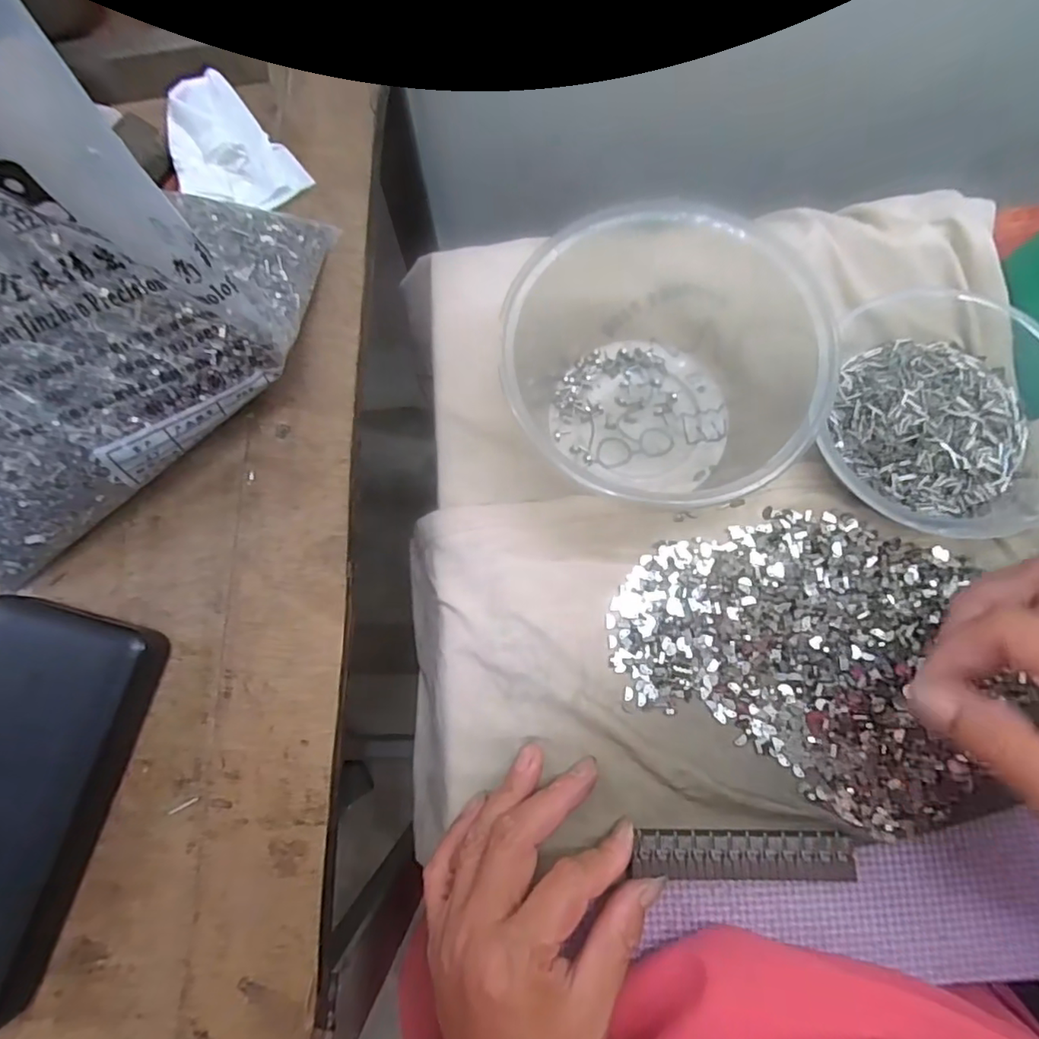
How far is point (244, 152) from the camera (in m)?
0.28
